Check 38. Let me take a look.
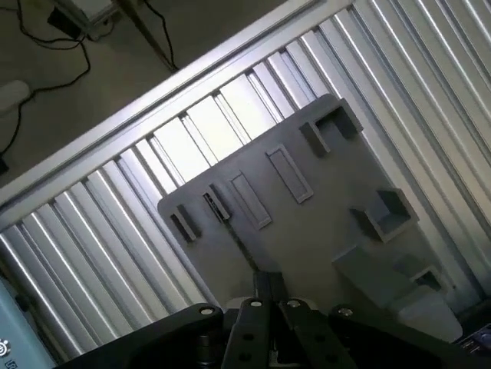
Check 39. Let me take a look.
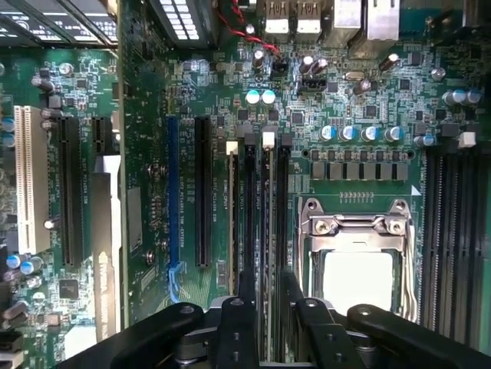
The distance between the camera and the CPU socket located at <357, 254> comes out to 185 millimeters.
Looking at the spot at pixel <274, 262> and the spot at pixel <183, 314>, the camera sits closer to the spot at pixel <183, 314>.
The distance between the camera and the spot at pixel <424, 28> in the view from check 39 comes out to 180 millimeters.
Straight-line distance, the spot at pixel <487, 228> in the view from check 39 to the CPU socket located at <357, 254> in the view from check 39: 87 millimeters.
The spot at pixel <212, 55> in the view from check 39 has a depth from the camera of 184 millimeters.
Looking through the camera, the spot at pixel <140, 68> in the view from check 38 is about 1170 millimeters away.
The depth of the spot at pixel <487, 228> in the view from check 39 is 190 millimeters.
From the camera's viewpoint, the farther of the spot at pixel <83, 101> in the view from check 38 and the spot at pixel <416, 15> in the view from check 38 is the spot at pixel <83, 101> in the view from check 38.
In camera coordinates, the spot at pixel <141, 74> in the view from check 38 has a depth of 1170 millimeters.
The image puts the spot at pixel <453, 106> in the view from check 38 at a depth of 305 millimeters.
